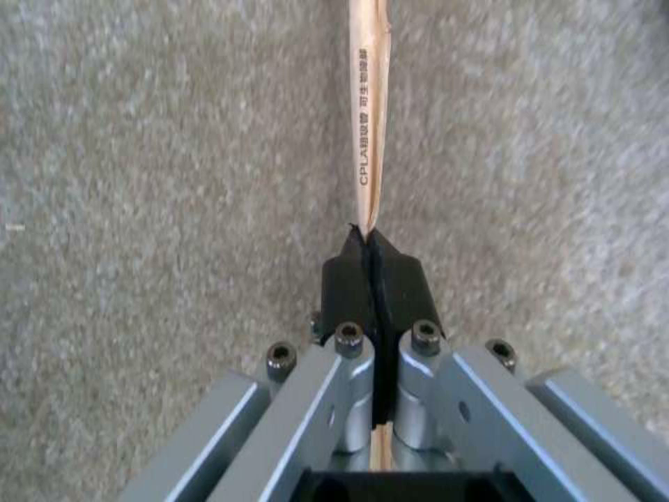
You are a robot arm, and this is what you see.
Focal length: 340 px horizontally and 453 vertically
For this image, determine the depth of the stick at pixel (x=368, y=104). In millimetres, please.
125
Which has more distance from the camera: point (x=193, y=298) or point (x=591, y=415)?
point (x=193, y=298)
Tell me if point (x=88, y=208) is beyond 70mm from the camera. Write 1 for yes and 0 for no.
1
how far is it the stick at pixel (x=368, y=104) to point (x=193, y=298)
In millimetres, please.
90
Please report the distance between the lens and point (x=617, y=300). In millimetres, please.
148
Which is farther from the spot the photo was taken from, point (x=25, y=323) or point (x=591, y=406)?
point (x=25, y=323)
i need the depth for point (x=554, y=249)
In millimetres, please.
146
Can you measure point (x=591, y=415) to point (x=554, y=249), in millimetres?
94
